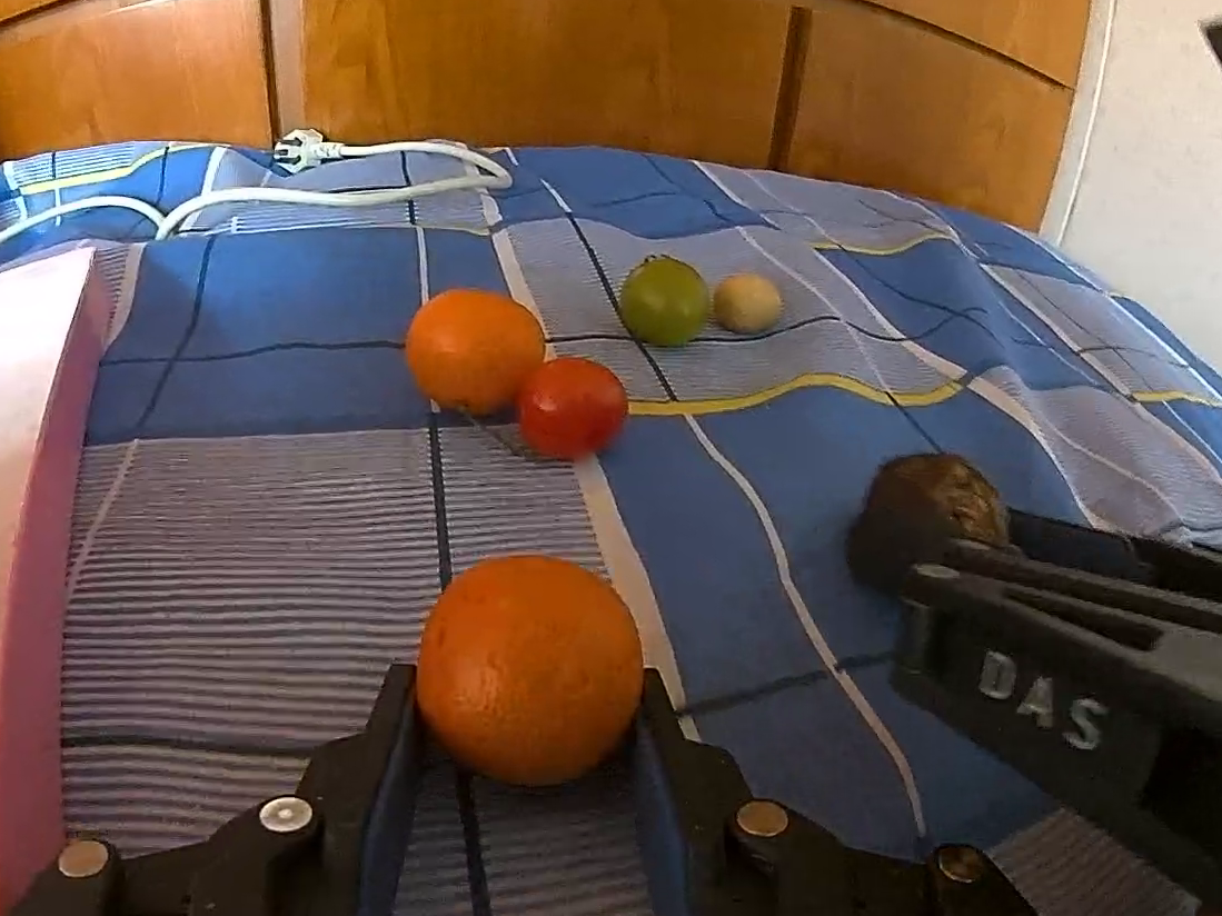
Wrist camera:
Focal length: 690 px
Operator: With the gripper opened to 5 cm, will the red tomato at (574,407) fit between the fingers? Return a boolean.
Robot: true
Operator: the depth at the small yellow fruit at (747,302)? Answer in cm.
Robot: The depth is 25.0 cm.
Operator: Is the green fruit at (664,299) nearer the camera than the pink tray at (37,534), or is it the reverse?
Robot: I'd say the pink tray.
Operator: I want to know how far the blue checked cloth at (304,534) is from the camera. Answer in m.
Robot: Roughly 0.161 m from the viewpoint.
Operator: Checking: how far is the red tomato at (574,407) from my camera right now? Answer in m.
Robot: Maybe 0.179 m.
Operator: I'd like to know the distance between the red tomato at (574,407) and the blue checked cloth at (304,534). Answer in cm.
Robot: Estimated: 7.7 cm.
